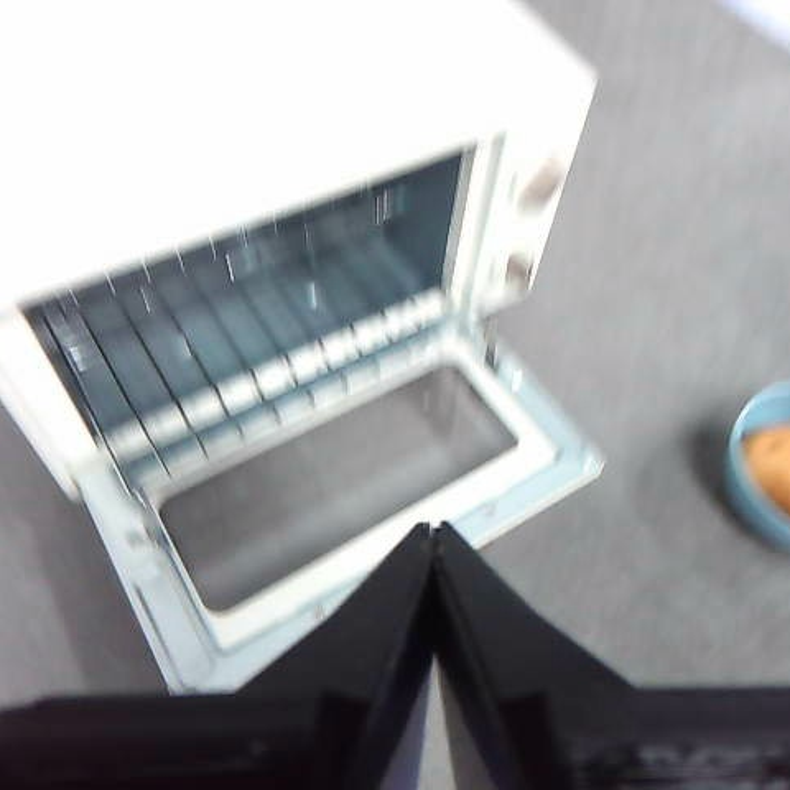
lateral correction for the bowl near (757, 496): right by 8.4 in
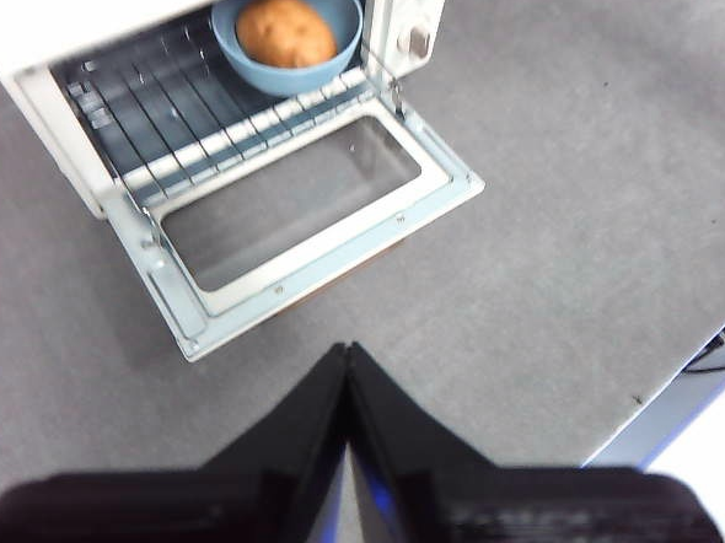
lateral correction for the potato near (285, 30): left by 2.0 in
